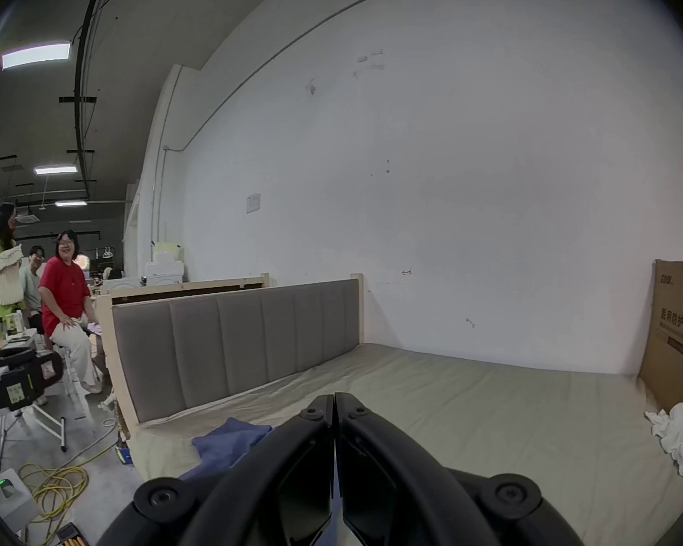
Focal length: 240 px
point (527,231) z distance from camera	84 cm
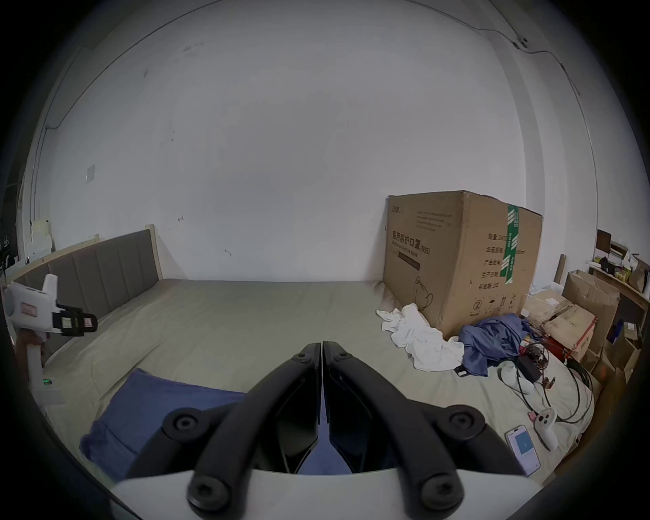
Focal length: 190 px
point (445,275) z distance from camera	53 cm
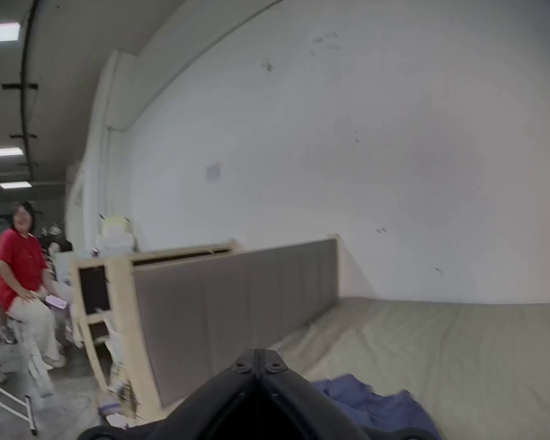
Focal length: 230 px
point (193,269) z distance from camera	51 cm
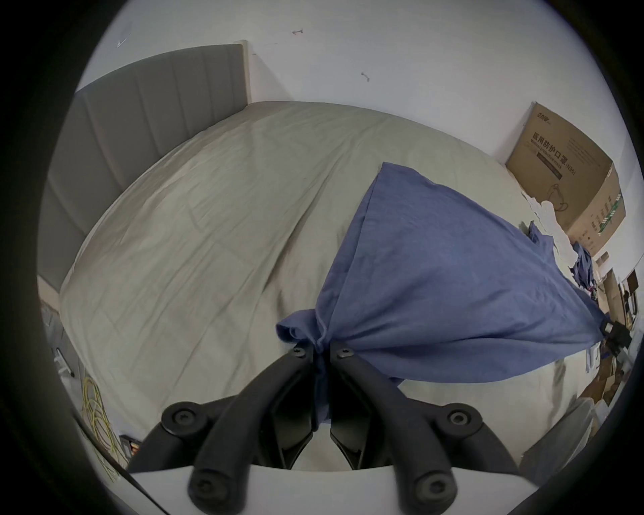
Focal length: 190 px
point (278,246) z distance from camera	23 cm
